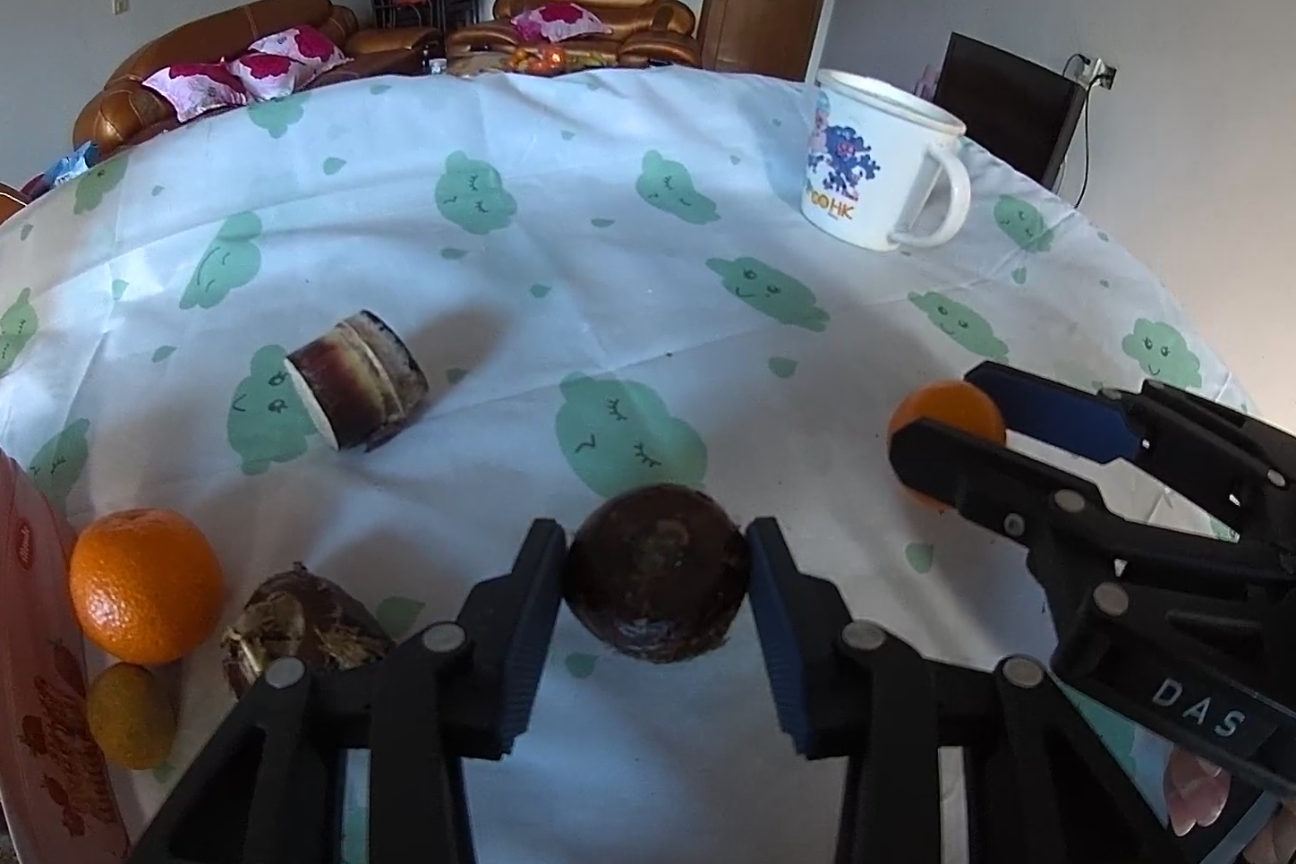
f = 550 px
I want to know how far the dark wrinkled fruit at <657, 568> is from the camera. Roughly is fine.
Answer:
4 inches
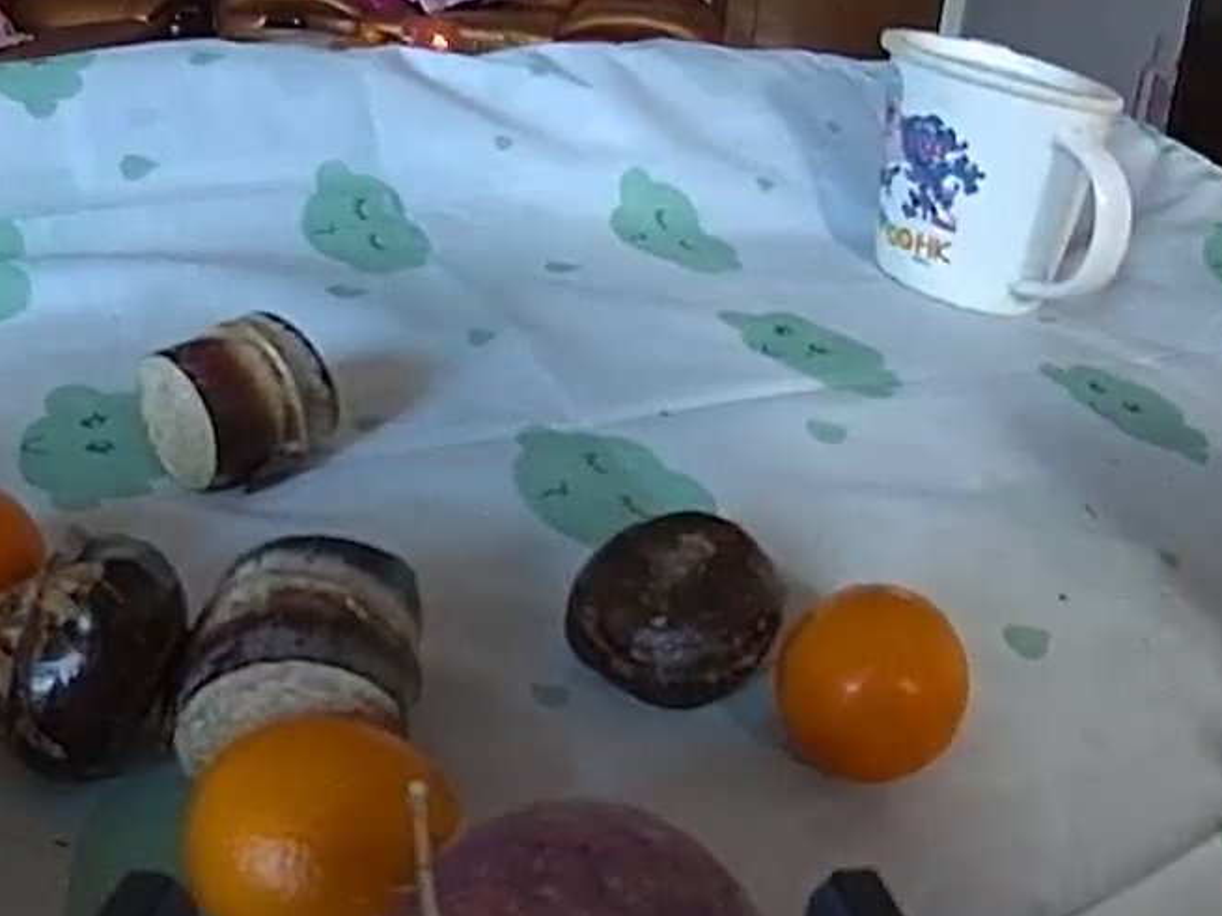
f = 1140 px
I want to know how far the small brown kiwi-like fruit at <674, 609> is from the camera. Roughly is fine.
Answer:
8 inches
